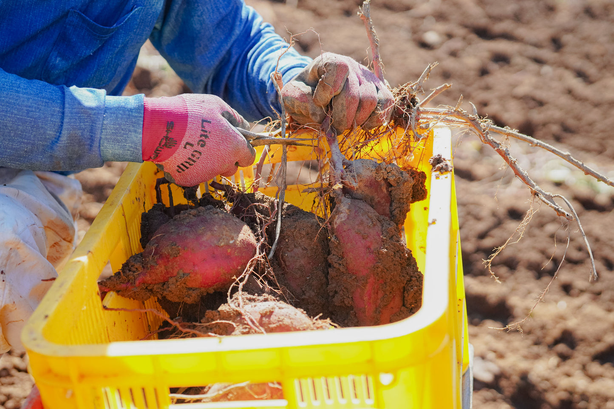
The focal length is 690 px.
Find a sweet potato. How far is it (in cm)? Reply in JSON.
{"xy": [188, 257], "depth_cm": 69.5}
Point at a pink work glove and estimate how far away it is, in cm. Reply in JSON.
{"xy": [194, 138], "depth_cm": 71.8}
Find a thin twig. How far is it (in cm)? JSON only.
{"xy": [285, 155], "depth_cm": 77.4}
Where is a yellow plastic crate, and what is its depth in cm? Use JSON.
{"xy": [295, 361], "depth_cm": 52.4}
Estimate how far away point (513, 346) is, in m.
1.03
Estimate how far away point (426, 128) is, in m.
0.81
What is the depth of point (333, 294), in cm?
73.0
